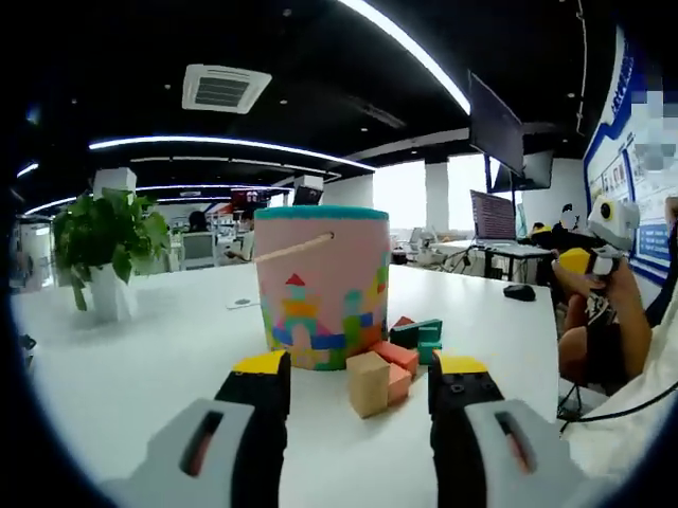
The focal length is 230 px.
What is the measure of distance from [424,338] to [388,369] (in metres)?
0.144

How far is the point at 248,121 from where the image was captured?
2.882 m

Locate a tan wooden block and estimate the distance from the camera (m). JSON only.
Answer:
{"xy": [368, 383], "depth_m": 0.169}

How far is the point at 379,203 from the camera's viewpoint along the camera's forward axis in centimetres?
586.0

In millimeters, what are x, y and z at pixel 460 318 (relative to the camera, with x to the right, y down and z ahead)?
(215, 124, 402)

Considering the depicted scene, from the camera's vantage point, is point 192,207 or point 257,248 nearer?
point 257,248

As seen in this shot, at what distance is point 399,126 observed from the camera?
11.847 ft

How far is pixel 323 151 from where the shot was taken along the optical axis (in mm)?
4712

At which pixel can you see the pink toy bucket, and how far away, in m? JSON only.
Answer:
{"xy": [321, 286], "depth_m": 0.237}

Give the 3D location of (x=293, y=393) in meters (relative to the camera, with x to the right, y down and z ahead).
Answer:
(-0.067, 0.152, 0.208)

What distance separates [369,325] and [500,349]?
21.5cm

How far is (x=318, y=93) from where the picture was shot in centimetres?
245.6

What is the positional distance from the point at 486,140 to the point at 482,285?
58.5cm

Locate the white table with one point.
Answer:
(138,360)

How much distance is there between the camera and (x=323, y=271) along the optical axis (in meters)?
0.235

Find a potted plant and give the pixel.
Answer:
(106, 249)

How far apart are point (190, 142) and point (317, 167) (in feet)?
11.689

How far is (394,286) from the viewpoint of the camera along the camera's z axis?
65.9 cm

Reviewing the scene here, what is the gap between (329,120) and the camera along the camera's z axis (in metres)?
3.332

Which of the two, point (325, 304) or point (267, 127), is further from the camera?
point (267, 127)

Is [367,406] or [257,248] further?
[257,248]
